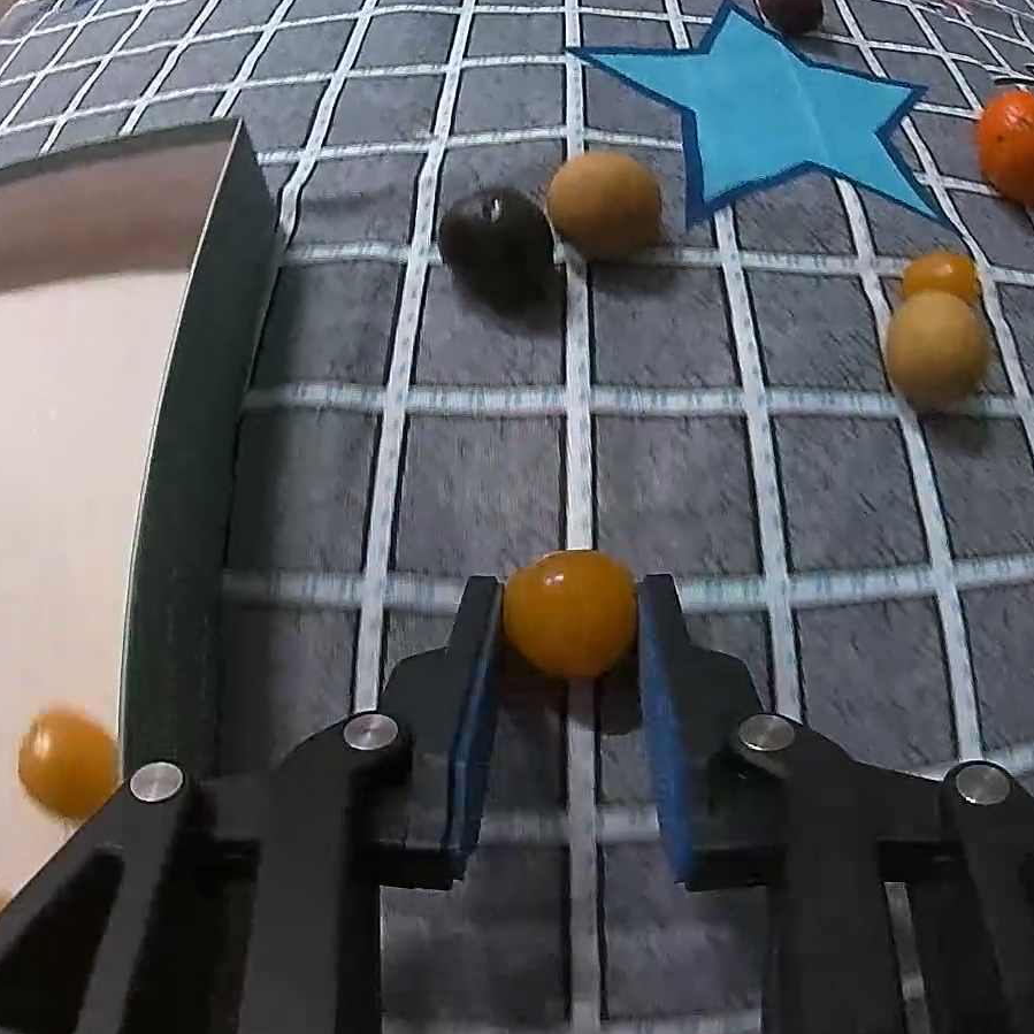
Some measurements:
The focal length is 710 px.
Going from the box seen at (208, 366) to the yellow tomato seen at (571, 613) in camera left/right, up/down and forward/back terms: 73 millimetres to the right, 42 millimetres down and 18 millimetres back.
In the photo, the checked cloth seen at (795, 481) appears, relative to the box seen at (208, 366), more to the right.
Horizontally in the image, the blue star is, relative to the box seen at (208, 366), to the right.
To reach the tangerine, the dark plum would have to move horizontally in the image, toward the right.
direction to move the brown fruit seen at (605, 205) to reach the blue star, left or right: right
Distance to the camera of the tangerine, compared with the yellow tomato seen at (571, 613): farther.
